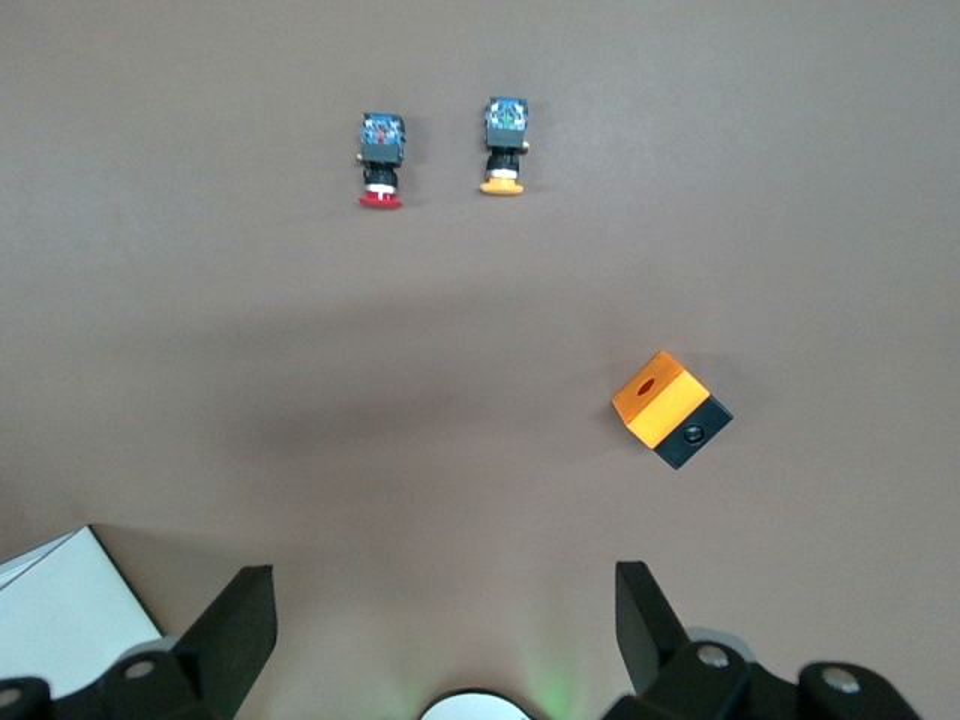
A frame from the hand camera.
Question: If the gripper moves 20 cm in the direction it points, is it still short of the block at column 671, row 408, or not? (Y/N)
Answer: Y

Question: Is the block at column 671, row 408 to the gripper's left or to its right?
Answer: Confirmed: right.

